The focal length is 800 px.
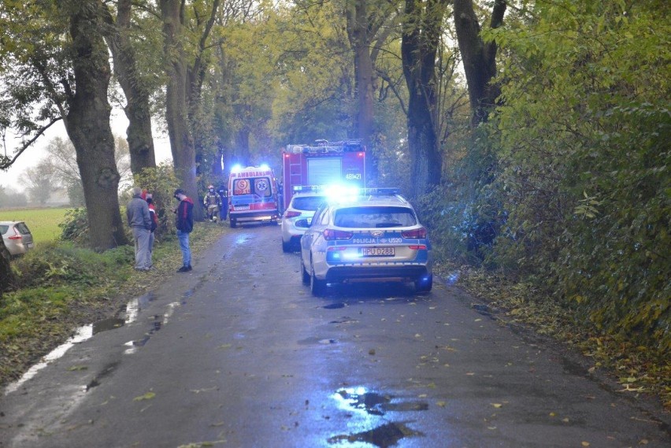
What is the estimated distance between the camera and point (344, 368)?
25.2ft

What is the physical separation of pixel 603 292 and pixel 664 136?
199cm

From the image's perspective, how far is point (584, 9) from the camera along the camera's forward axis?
40.6ft

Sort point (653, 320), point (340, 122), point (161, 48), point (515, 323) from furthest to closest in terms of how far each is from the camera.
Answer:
point (340, 122), point (161, 48), point (515, 323), point (653, 320)

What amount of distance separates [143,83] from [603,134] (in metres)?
16.4

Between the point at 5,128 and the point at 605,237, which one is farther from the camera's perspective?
the point at 5,128

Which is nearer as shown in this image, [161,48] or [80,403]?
[80,403]

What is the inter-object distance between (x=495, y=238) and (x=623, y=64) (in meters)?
4.19

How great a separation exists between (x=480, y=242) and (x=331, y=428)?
10764 millimetres

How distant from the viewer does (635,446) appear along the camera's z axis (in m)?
5.25

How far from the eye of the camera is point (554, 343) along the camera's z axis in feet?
29.4

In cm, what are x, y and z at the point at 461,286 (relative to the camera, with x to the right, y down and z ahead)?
(227, 114, 1445)

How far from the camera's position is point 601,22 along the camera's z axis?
36.0ft

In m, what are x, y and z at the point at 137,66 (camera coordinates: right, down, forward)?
(-5.63, -4.47, 22.72)

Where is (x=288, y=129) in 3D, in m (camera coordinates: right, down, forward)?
(-3.06, -6.17, 52.22)

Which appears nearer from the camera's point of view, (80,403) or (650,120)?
(80,403)

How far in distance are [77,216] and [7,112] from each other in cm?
759

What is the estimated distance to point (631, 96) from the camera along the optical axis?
10719 mm

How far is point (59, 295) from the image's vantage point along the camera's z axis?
42.0 feet

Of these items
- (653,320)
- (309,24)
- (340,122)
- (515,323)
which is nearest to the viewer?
(653,320)

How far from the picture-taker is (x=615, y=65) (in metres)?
11.3

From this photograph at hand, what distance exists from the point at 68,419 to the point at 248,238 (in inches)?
921

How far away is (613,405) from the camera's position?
627 cm
